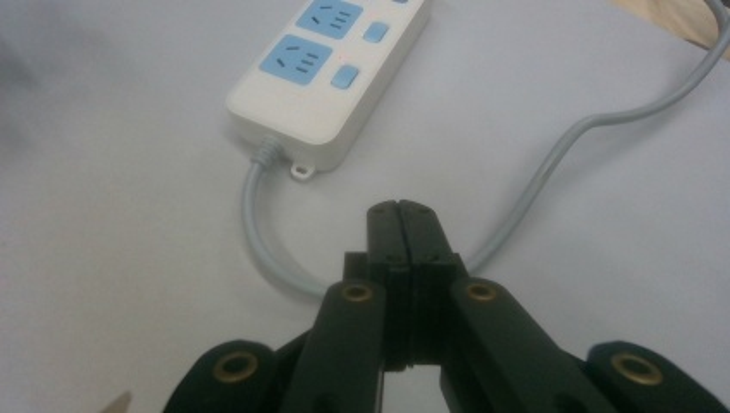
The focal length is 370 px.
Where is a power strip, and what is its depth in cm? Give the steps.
Location: (305, 95)
Edges: (280, 37), (378, 98)
Size in pixels = sqrt((378 - 280)^2 + (98 - 37)^2) = 115 px
Actual size ≈ 7.1 cm
Depth = focal length * actual size / size in pixels = 370 * 7.1 / 115 = 22.8 cm
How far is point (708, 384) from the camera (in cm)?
17.3
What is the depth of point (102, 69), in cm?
25.7
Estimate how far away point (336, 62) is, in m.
0.22
